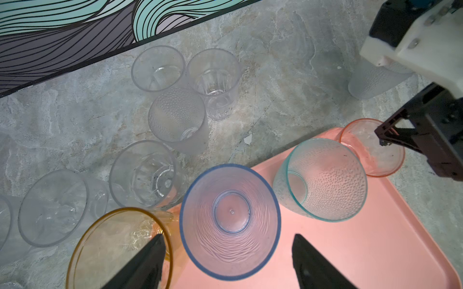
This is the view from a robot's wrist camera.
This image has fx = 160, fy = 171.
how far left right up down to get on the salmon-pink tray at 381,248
0.230 meters to the right, then 0.148 meters down

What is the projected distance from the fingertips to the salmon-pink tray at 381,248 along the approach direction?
0.089 meters

